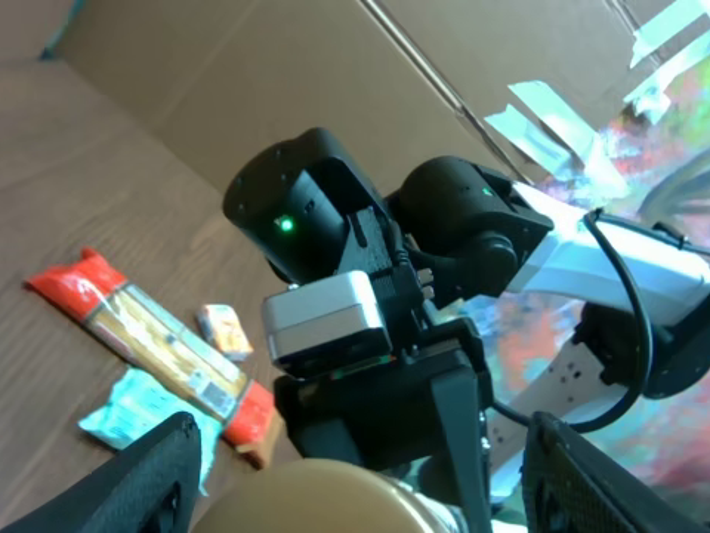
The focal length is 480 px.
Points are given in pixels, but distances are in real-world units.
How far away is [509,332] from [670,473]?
0.684m

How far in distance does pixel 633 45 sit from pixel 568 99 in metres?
0.144

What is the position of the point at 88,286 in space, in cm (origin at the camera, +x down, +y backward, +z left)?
(2.1, -49.2, 27.5)

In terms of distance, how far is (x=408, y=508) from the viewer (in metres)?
0.070

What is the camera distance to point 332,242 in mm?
250

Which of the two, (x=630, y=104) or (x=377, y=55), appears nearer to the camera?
(x=377, y=55)

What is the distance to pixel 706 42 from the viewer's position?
88.9cm

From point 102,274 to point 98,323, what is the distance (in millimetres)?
56

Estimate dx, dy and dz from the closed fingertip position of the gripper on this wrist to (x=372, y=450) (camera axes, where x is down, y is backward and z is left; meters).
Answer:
(0.054, -0.134, -0.009)

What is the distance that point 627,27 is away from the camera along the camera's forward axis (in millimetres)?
877

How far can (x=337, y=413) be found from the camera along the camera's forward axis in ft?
0.687

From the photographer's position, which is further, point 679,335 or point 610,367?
point 610,367

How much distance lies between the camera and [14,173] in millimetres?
567

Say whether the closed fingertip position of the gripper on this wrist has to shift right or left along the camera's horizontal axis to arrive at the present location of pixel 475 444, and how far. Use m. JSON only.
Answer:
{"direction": "right", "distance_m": 0.049}

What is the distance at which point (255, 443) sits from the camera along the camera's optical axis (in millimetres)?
523

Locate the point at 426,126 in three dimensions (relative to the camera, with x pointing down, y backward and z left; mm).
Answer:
(-271, -932, -139)

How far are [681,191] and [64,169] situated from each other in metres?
1.146

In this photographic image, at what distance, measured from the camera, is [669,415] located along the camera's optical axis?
1.251 metres

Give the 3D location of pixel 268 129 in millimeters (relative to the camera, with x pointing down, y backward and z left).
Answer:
(-260, -913, 165)

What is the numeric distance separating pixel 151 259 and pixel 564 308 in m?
0.928

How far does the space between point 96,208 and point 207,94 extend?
13.67 inches

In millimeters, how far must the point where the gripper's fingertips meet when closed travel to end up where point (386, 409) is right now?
124

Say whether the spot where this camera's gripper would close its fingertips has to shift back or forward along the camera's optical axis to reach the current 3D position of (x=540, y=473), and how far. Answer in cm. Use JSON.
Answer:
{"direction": "back", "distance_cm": 2.1}

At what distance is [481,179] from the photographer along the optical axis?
0.970 ft

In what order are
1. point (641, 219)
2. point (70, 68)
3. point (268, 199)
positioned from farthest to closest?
point (641, 219) > point (70, 68) > point (268, 199)

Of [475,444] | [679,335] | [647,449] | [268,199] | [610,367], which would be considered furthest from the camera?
[647,449]

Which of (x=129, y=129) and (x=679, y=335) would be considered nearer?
(x=679, y=335)
